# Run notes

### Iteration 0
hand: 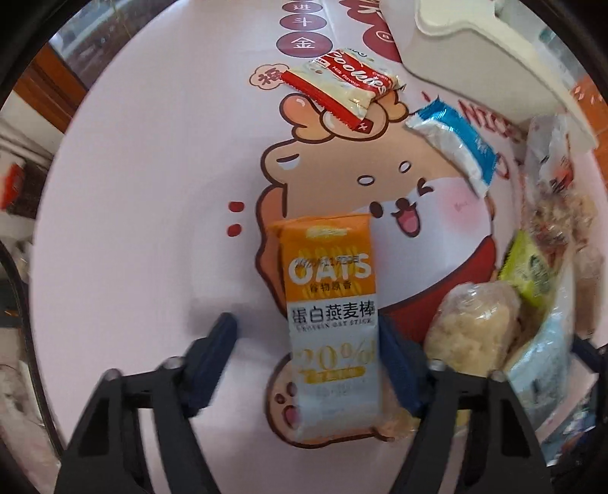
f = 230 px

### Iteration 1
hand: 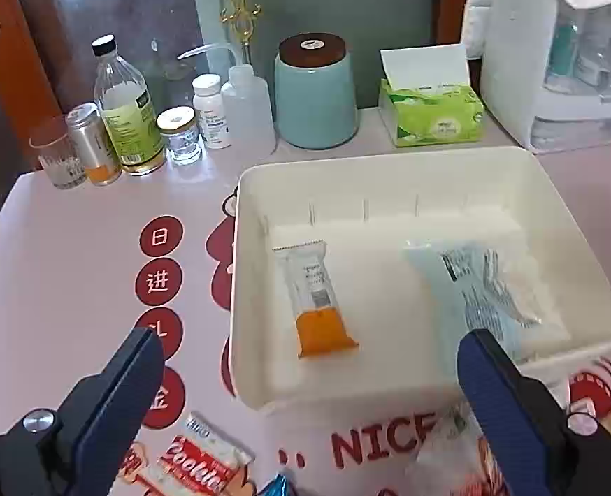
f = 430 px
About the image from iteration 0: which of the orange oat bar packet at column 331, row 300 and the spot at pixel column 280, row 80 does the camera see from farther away the spot at pixel column 280, row 80
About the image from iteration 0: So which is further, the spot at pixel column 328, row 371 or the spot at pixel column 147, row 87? the spot at pixel column 147, row 87

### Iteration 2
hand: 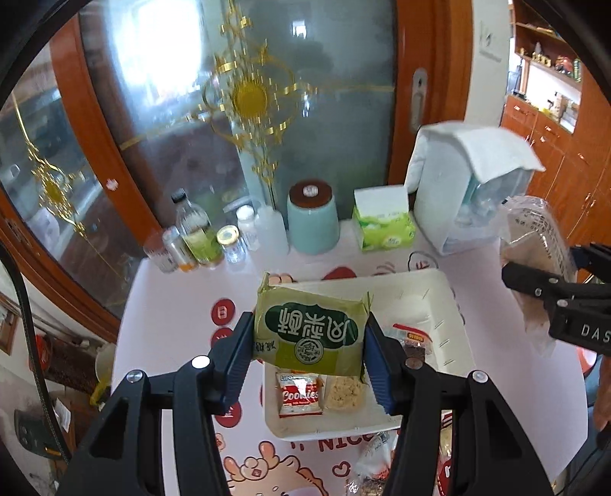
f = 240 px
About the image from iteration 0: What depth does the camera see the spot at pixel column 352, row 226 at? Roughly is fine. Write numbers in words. one hundred eight millimetres
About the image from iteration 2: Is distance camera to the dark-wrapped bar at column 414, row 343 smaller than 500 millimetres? yep

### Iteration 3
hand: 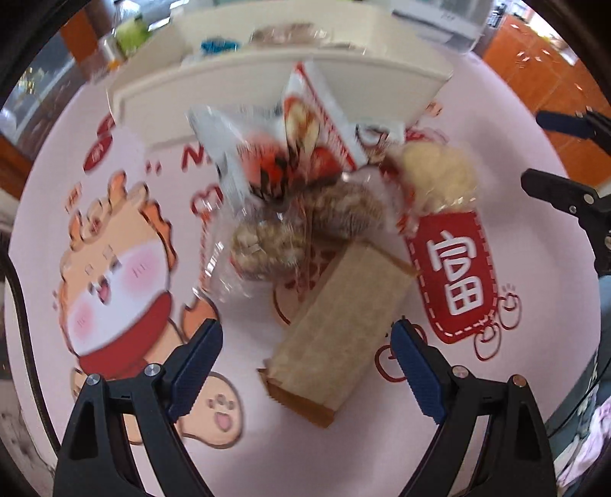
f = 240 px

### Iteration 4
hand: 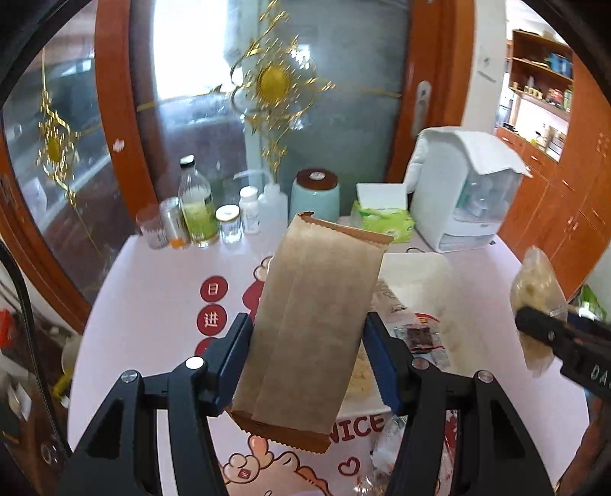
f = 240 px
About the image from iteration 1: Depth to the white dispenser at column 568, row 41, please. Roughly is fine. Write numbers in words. four hundred eleven millimetres
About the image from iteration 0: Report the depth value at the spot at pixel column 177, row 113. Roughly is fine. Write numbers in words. one hundred forty-one millimetres
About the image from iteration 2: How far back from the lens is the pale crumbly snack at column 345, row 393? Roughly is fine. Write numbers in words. three hundred twelve millimetres
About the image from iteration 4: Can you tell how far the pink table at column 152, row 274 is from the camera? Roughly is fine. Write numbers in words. four hundred twenty-seven millimetres
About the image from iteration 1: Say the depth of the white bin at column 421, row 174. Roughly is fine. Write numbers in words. four hundred thirty-four millimetres
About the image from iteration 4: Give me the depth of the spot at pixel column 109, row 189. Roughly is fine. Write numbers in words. four hundred fifty-seven millimetres
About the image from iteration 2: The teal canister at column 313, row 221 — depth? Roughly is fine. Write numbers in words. four hundred fifty millimetres
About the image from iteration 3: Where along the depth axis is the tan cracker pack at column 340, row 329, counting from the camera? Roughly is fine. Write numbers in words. one hundred forty millimetres
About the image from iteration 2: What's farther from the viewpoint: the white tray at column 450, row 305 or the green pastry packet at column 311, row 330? the white tray
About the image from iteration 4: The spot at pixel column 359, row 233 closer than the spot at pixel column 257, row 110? yep
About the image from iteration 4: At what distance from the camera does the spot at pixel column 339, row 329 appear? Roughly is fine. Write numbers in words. one hundred six millimetres
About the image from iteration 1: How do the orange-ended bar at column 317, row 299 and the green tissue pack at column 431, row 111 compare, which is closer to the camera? the orange-ended bar
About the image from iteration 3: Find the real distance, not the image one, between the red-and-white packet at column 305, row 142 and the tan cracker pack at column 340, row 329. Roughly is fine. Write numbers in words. one hundred nineteen millimetres
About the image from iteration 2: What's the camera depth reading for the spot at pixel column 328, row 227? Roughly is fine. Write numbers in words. four hundred seventy-five millimetres
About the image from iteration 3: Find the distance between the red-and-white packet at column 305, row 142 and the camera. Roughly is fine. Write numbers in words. one hundred thirty-five millimetres
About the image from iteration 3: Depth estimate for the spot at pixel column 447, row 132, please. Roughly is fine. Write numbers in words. two hundred eight millimetres
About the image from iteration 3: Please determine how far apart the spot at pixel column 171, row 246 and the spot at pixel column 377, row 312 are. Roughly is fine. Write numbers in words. one hundred fifty-nine millimetres
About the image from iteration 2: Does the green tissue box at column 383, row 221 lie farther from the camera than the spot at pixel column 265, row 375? yep
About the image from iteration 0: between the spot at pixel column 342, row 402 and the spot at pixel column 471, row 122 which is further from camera the spot at pixel column 471, row 122
